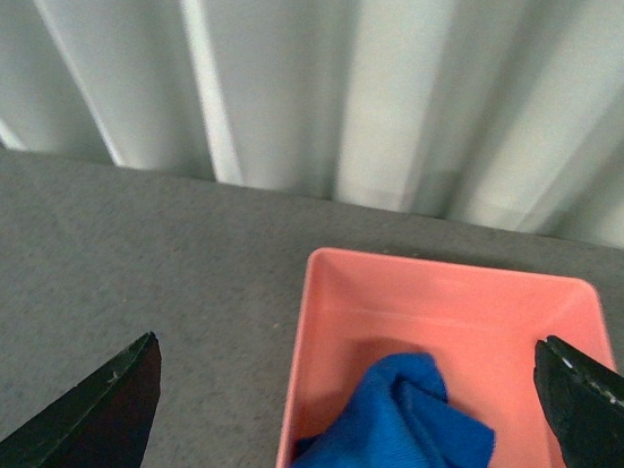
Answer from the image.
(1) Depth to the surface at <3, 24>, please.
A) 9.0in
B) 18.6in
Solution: B) 18.6in
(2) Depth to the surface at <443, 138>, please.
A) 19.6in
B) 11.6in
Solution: A) 19.6in
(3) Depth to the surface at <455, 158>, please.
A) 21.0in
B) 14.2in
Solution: A) 21.0in
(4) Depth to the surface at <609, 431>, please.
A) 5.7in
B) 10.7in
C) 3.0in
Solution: C) 3.0in
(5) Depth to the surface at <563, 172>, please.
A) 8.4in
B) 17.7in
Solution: B) 17.7in
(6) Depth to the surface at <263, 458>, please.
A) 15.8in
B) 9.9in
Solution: A) 15.8in
